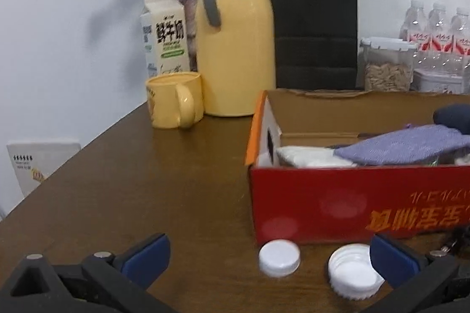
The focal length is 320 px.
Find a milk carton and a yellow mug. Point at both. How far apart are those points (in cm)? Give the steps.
Milk carton: pixel (164, 24), depth ≈ 55.1 cm
Yellow mug: pixel (175, 94), depth ≈ 46.5 cm
Gap across the image ≈ 17.5 cm
Depth gap = 55.1 − 46.5 = 8.6 cm
Straight-line distance = √(gap across the image² + depth gap²) = √(17.5² + 8.6²) = 19.5 cm
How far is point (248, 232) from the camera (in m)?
0.263
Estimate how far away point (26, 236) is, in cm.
24.5
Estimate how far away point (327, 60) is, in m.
0.622
